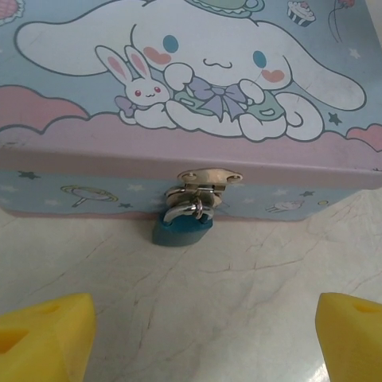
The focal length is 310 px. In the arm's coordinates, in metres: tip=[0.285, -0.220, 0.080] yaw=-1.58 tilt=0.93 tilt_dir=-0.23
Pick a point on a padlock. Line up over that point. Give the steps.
Padlock: at (181, 229)
Going straight down, the gripper lands at: (167, 320)
Gap right in the picture ≈ -0.001 m
Gap up in the picture ≈ 0.036 m
Picture right, in the arm's axes = (cos(yaw), sin(yaw)) = (cos(-1.58), sin(-1.58)) = (-0.009, -1.000)
Picture up, in the arm's axes = (-sin(yaw), cos(yaw)) = (1.000, -0.009)
Move = gap right * picture right + gap up * picture up = -0.001 * (-0.009, -1.000) + 0.036 * (1.000, -0.009) = (0.036, 0.001) m
Goal = tip + move = (0.285, -0.220) + (0.036, 0.001) = (0.321, -0.219) m
Length of the move = sqrt(0.036^2 + 0.001^2) = 0.036 m
Lined up already (within 0.02 m)? 0.036 >= 0.02, so no
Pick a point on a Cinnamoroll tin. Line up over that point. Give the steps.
Cinnamoroll tin: at (335, 159)
Going straight down, the gripper lands at: (167, 320)
Gap right in the picture ≈ 0.045 m
Gap up in the picture ≈ 0.051 m
Picture right, in the arm's axes = (cos(yaw), sin(yaw)) = (cos(-1.58), sin(-1.58)) = (-0.009, -1.000)
Picture up, in the arm's axes = (-sin(yaw), cos(yaw)) = (1.000, -0.009)
Move = gap right * picture right + gap up * picture up = 0.045 * (-0.009, -1.000) + 0.051 * (1.000, -0.009) = (0.051, -0.045) m
Goal = tip + move = (0.285, -0.220) + (0.051, -0.045) = (0.336, -0.265) m
Length of the move = sqrt(0.051^2 + (-0.045)^2) = 0.068 m
Lined up already (within 0.02 m)? 0.068 >= 0.02, so no
